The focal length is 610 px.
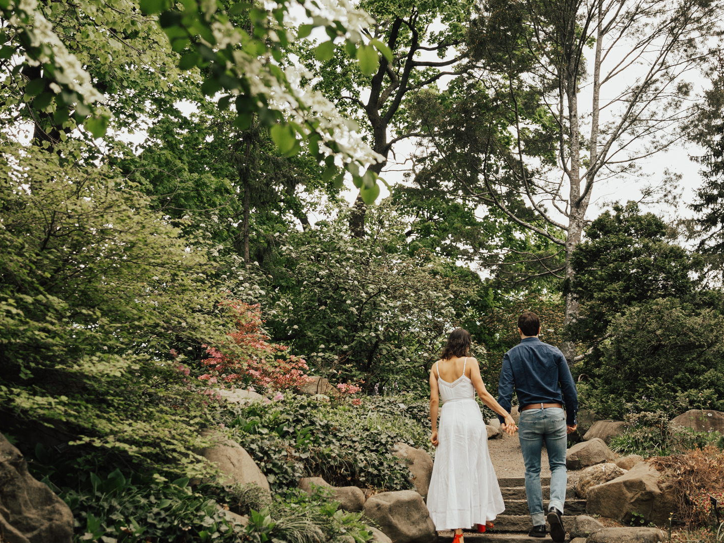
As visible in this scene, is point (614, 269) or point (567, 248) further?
point (567, 248)

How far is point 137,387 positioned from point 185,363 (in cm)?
112

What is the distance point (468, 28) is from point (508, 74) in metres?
1.69

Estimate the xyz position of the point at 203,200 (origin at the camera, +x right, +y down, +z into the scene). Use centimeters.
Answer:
(-420, -187, 1583)

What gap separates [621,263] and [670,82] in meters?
7.13

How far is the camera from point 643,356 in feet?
33.4

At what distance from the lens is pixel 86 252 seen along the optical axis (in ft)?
14.4

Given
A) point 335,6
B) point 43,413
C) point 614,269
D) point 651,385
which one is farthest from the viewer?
point 614,269

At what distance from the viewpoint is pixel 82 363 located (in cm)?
389

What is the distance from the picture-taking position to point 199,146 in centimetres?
1748

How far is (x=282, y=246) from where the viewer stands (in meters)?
14.8

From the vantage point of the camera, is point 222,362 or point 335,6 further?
point 222,362

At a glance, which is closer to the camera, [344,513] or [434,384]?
[344,513]

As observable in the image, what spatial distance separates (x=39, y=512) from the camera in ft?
11.3

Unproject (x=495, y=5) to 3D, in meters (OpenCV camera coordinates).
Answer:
(3.39, -6.81, 15.83)

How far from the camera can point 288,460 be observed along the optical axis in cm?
601

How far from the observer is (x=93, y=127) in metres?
2.21

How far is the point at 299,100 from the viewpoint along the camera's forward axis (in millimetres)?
2311

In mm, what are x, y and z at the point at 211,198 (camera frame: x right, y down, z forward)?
(-3956, -1914, 15762)

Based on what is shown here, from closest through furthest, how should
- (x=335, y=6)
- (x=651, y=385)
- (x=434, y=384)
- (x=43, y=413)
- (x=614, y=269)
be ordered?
(x=335, y=6) → (x=43, y=413) → (x=434, y=384) → (x=651, y=385) → (x=614, y=269)

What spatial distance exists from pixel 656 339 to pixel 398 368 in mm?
4939

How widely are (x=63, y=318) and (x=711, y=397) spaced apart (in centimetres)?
899

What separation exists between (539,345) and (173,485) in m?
3.67
